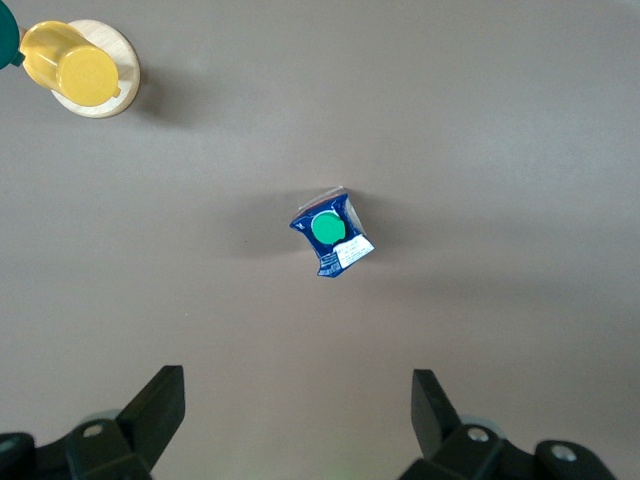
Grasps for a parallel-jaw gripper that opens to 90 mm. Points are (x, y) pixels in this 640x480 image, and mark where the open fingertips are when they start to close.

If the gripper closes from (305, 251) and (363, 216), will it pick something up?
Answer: Yes

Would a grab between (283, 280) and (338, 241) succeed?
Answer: No

